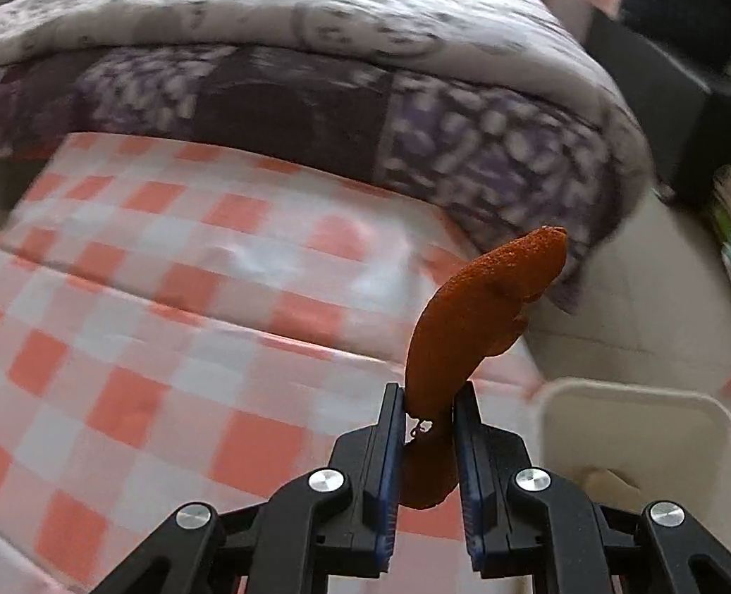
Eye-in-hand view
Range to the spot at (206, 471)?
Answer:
around 257 millimetres
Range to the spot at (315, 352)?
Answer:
around 323 millimetres
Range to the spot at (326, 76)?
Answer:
around 475 millimetres
